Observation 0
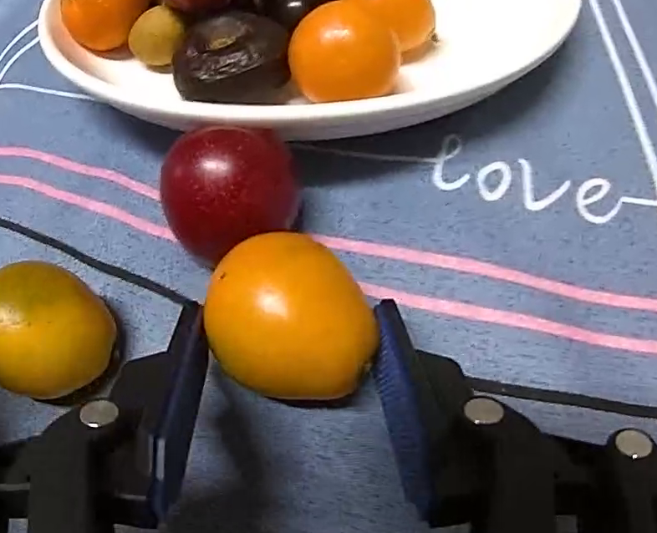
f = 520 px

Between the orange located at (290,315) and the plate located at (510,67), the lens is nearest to the orange.
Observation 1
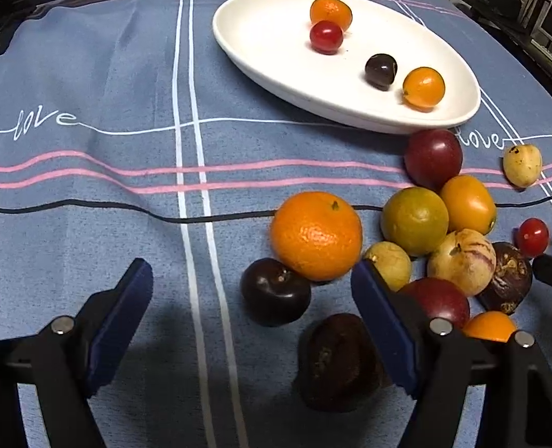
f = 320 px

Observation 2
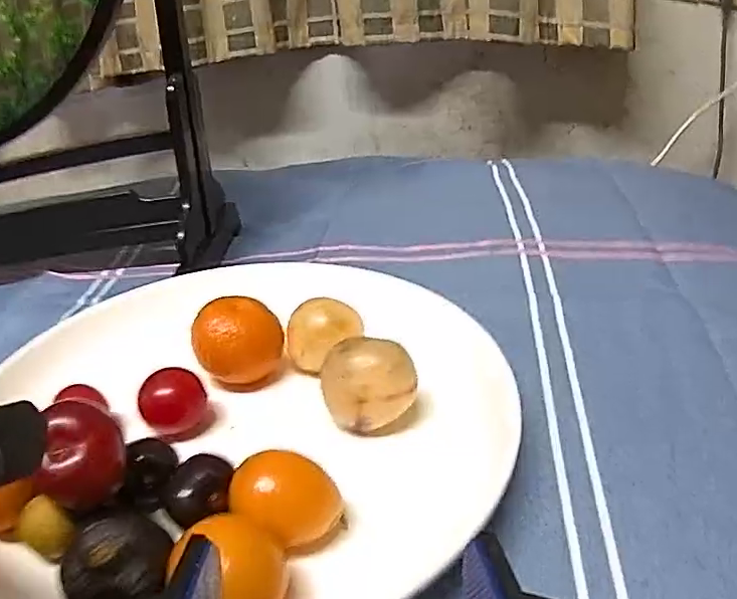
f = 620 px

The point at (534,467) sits 9 inches from the camera.
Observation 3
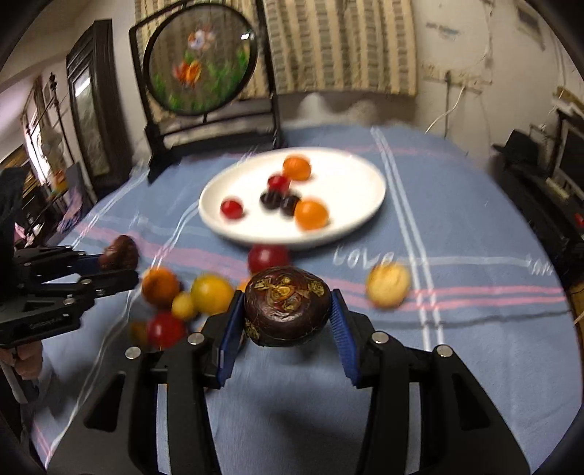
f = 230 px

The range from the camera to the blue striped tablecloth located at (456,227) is 9 inches.
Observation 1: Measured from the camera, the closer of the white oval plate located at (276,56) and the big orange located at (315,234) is the big orange.
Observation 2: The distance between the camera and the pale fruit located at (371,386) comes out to 10 inches.
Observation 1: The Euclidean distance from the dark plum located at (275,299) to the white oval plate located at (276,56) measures 8 inches.
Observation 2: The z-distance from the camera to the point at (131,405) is 11 inches.
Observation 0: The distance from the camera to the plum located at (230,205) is 5 inches.
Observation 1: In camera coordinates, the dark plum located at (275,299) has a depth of 5 inches.
